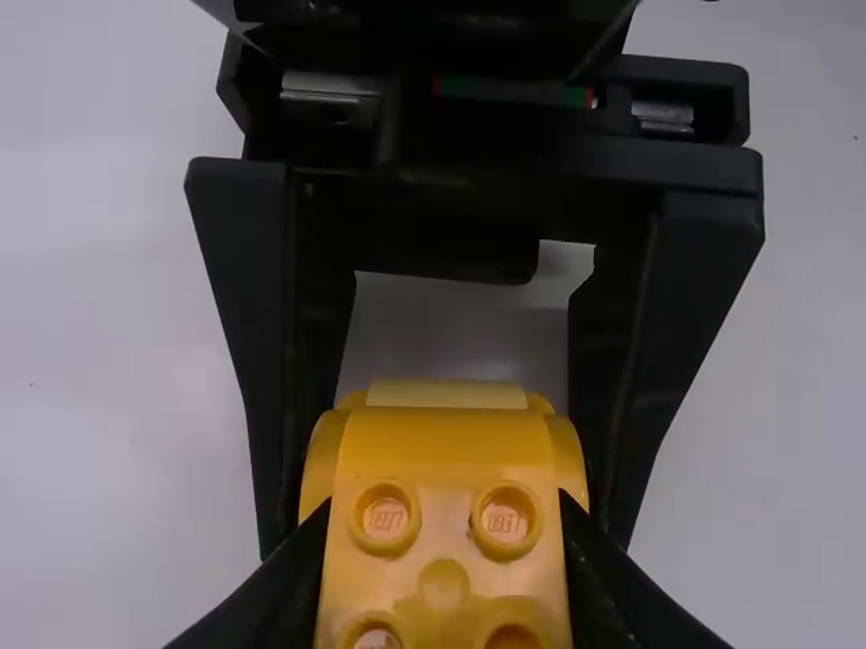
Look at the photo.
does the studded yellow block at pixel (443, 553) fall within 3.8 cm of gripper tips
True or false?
true
